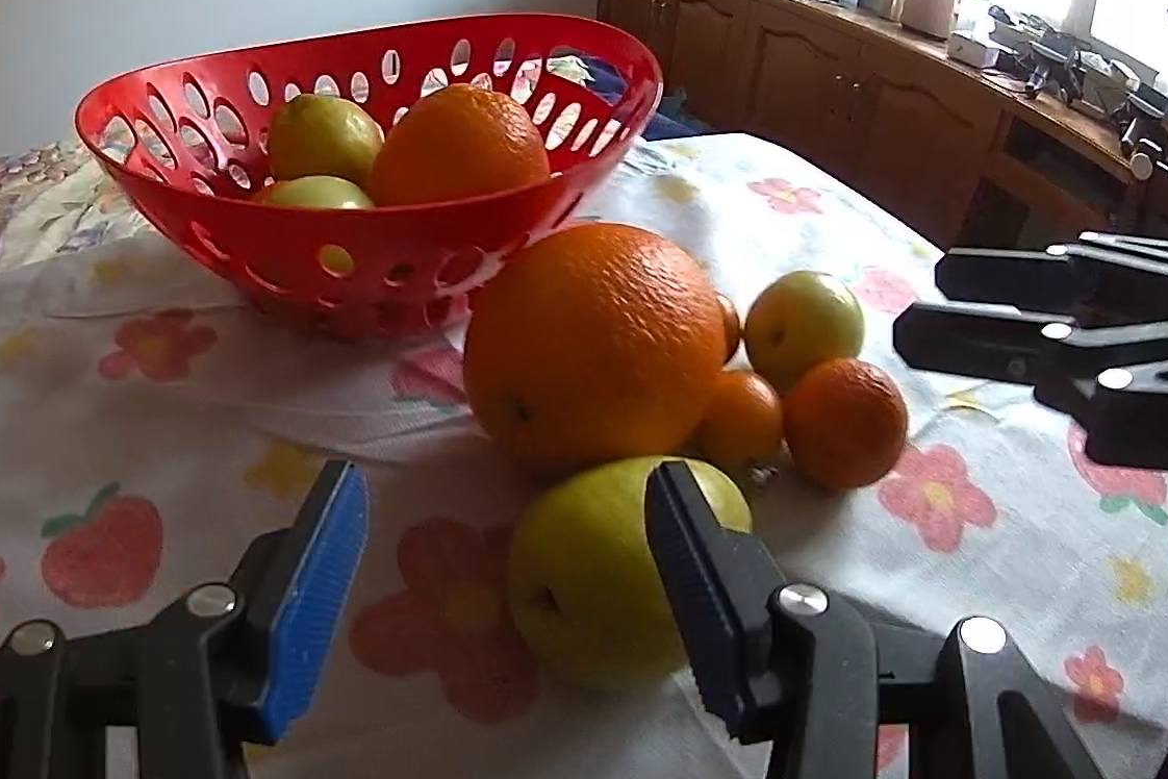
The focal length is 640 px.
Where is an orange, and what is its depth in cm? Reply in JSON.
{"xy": [591, 356], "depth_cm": 15.8}
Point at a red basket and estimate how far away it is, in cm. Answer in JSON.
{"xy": [175, 130], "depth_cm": 27.5}
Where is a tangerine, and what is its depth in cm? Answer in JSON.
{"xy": [845, 412], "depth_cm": 18.5}
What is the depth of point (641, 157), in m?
0.418
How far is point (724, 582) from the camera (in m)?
0.078
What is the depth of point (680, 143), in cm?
44.6
